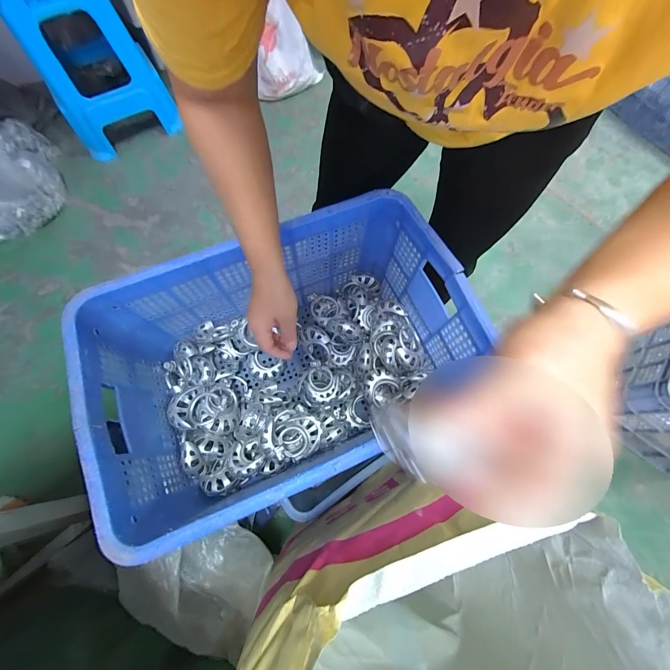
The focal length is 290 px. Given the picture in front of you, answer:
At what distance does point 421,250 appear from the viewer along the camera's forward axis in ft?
1.547

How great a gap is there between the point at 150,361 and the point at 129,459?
20.2cm

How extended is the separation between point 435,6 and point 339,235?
359 mm

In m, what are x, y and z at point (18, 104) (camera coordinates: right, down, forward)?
(-1.091, -0.795, 1.016)

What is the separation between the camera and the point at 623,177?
48.30 inches

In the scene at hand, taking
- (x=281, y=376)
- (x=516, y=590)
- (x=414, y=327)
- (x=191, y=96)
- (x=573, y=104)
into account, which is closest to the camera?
(x=573, y=104)

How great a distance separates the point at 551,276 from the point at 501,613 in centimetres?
98.7

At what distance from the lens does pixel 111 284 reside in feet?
1.311

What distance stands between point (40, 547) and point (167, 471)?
58.9 centimetres

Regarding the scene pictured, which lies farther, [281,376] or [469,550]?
[281,376]

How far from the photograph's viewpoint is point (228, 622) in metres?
0.631

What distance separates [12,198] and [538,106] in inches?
52.78

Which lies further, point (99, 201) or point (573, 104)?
point (99, 201)

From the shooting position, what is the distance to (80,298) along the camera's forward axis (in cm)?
39.9

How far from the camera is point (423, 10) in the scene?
0.498ft

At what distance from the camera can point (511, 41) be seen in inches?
6.28

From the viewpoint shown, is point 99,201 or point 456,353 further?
point 99,201

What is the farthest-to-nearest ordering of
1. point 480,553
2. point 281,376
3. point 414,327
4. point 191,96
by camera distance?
point 281,376 > point 414,327 > point 191,96 > point 480,553

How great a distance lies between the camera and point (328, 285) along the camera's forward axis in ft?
2.173

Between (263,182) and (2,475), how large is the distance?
1069mm

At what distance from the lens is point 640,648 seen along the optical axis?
0.236 metres

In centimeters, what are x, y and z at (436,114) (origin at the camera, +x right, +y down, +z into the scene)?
(7.5, -16.4, 21.9)

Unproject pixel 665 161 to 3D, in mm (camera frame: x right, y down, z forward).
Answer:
(1370, -720, 1224)
